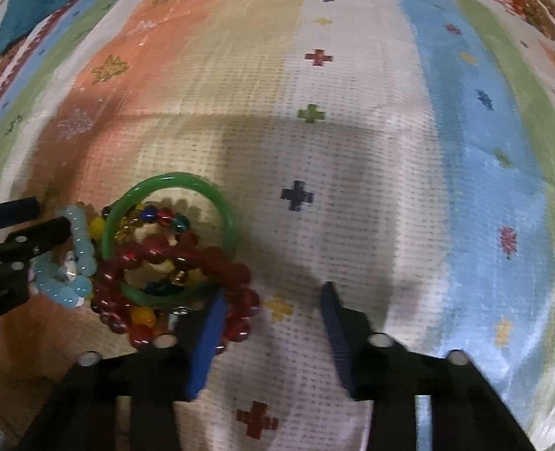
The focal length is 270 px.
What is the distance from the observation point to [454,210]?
127 mm

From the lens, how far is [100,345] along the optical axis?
0.376ft

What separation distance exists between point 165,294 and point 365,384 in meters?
0.093

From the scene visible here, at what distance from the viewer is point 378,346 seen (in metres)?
0.074

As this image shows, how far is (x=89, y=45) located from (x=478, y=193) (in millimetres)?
408

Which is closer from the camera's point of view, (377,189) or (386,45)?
(377,189)

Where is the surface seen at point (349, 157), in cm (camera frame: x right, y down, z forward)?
(3.9, -3.7, 14.0)

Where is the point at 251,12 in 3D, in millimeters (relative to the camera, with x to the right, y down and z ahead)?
(-24, -201, 192)

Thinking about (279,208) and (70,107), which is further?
(70,107)

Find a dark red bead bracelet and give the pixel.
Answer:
[209,265]

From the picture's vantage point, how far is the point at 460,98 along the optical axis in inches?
5.97

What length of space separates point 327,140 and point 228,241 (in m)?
0.078

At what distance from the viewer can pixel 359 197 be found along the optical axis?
13.2 cm

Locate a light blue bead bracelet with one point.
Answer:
(79, 257)

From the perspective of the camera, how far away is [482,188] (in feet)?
0.427

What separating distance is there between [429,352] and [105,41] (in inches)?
15.54

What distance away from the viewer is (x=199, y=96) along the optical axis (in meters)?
0.161

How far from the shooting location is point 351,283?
0.395 feet

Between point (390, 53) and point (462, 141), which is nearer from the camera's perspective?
point (462, 141)

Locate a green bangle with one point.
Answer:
(166, 183)
